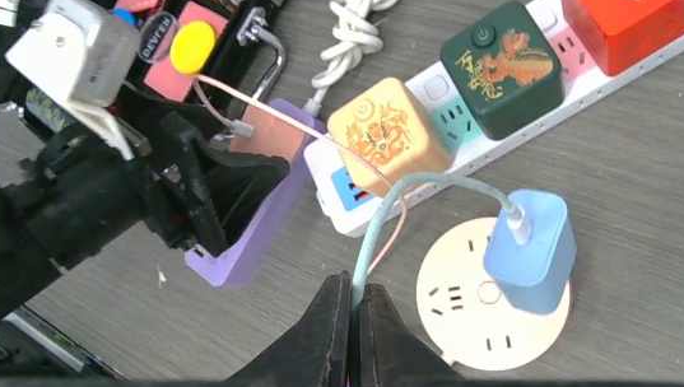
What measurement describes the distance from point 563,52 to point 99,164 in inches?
11.55

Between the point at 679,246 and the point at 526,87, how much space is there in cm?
14.6

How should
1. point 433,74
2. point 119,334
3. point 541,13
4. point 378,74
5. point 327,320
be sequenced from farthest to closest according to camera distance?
point 119,334 → point 378,74 → point 433,74 → point 541,13 → point 327,320

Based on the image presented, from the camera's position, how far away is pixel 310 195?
46.0cm

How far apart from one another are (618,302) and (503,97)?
15.5 centimetres

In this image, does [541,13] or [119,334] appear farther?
[119,334]

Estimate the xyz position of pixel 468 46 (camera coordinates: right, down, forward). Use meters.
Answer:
(0.075, -0.087, 0.330)

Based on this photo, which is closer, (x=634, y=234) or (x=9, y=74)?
(x=634, y=234)

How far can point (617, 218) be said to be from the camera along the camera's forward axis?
356mm

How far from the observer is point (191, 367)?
47.7 cm

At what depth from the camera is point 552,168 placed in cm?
38.0

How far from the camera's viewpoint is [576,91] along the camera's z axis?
1.170ft

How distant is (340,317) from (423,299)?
0.890 ft

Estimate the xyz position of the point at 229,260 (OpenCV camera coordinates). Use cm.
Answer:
(-9.0, 5.4, 44.5)

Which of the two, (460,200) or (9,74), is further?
(9,74)

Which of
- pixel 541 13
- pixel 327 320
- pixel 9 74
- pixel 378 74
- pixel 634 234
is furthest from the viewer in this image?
pixel 9 74

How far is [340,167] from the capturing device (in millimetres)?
418

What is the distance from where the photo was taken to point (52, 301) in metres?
0.57

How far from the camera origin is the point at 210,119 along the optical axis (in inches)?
16.42

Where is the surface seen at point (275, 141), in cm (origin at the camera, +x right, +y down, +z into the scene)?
(-5.0, -3.9, 43.2)

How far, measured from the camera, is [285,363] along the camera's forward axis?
8.7 centimetres

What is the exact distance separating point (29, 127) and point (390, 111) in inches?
16.63

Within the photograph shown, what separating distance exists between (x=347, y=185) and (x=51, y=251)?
200 millimetres
